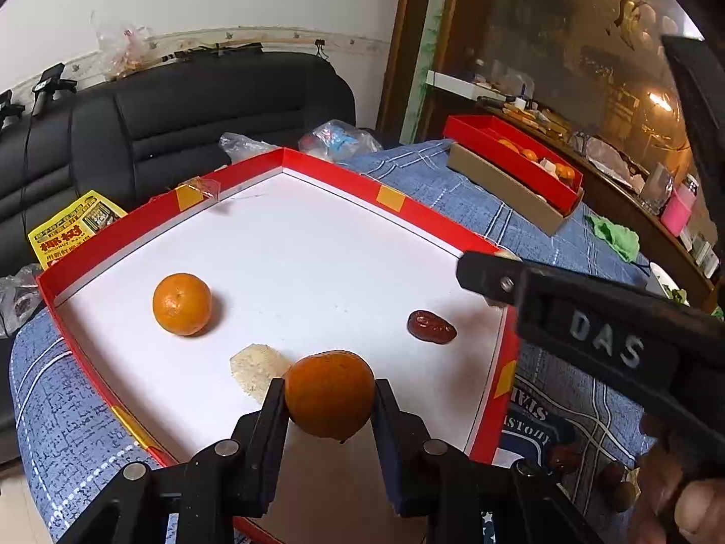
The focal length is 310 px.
Input: If the image were cropped to keep only x < width / 2, would the part of the red tray at 479,134 be cut out?
Output: Yes.
Input: Which half of a mirrored copy of this photo contains the part of the red tray at 479,134, right or left?
Output: Left.
